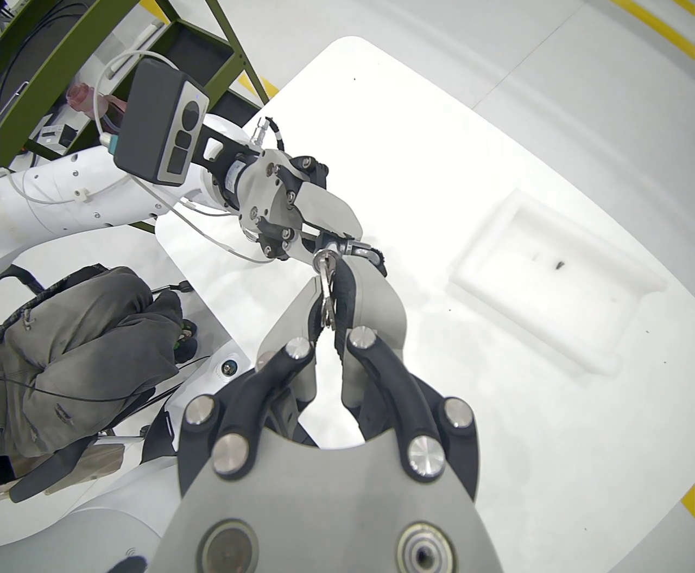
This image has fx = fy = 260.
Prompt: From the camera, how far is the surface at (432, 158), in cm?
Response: 45.1 cm

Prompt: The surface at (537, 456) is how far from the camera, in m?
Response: 0.360 m

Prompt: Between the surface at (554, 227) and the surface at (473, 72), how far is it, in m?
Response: 1.143 m

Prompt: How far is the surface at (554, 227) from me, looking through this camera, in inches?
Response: 14.6 in

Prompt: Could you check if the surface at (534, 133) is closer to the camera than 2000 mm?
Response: yes

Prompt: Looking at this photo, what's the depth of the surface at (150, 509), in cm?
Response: 29.3 cm

